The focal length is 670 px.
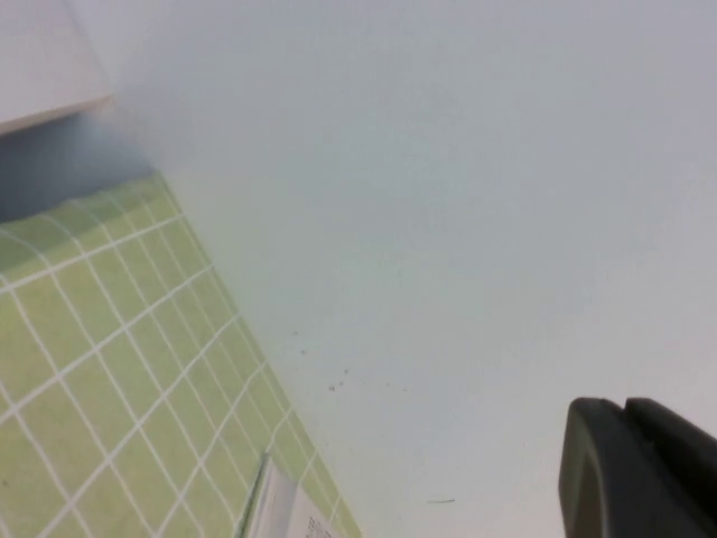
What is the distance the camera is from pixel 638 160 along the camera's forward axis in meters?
0.52

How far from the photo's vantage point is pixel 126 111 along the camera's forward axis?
545 millimetres

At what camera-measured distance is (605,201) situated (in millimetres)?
534

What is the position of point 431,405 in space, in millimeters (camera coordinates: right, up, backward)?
(69, -114, -606)

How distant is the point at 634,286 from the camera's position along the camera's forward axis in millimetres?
555

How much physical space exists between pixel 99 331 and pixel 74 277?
0.107 feet

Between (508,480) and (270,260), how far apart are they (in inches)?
11.64

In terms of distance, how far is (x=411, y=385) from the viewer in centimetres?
60.2

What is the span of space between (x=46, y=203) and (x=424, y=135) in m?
0.32

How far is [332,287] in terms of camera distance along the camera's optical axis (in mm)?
580

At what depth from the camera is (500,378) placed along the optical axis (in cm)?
59.0

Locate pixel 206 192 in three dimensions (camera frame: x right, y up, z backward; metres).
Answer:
(-0.123, 0.071, -0.562)

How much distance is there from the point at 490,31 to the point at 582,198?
0.482ft

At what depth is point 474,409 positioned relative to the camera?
603 millimetres

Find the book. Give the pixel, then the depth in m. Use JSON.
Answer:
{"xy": [281, 510], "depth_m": 0.491}
